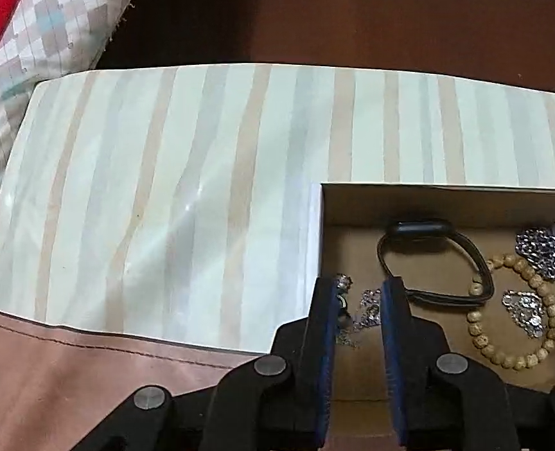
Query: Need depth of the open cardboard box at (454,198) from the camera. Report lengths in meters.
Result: Approximately 0.195 meters
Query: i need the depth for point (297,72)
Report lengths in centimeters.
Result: Approximately 28.7 centimeters
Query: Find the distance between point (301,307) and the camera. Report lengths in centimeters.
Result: Approximately 24.5 centimeters
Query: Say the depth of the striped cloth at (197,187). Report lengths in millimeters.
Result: Approximately 266 millimeters
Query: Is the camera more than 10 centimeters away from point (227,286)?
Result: Yes
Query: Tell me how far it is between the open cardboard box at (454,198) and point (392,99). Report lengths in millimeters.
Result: Approximately 115 millimeters
